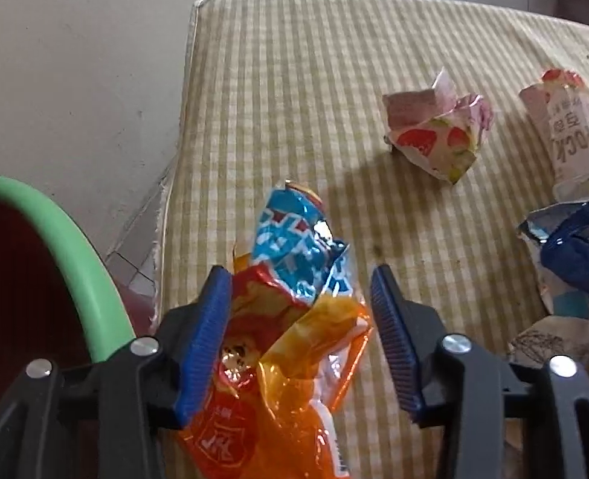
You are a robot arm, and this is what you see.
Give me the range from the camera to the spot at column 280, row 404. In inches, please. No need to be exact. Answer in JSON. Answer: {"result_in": 5}
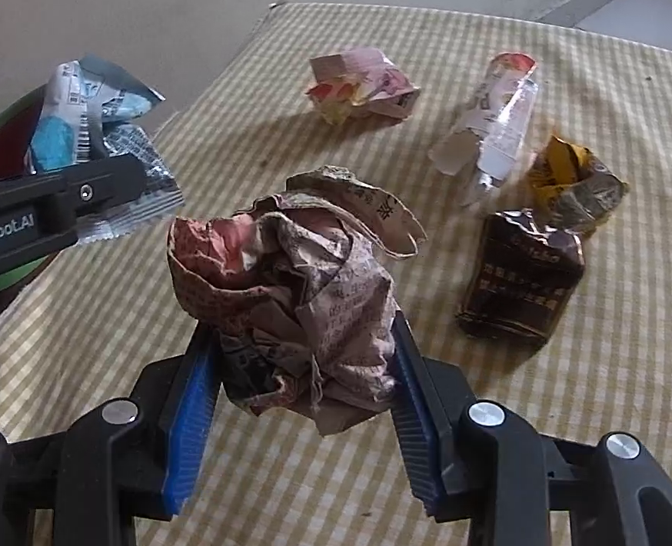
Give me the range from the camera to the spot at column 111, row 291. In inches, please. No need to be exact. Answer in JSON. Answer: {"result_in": 10}
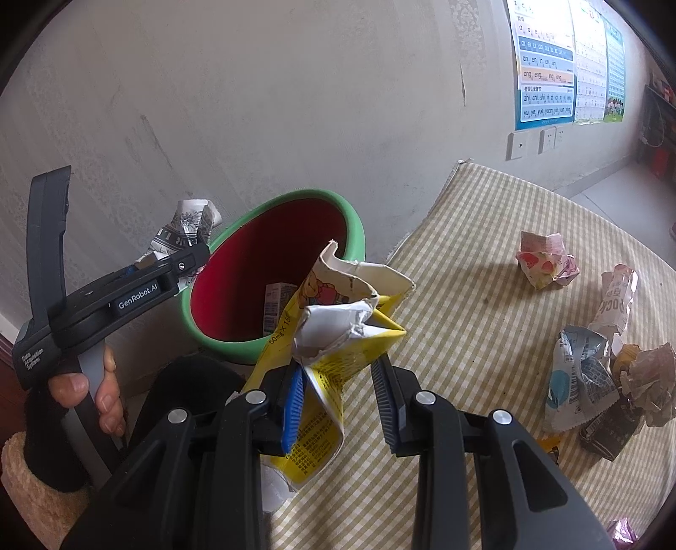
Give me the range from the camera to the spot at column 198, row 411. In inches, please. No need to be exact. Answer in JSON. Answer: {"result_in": 7}
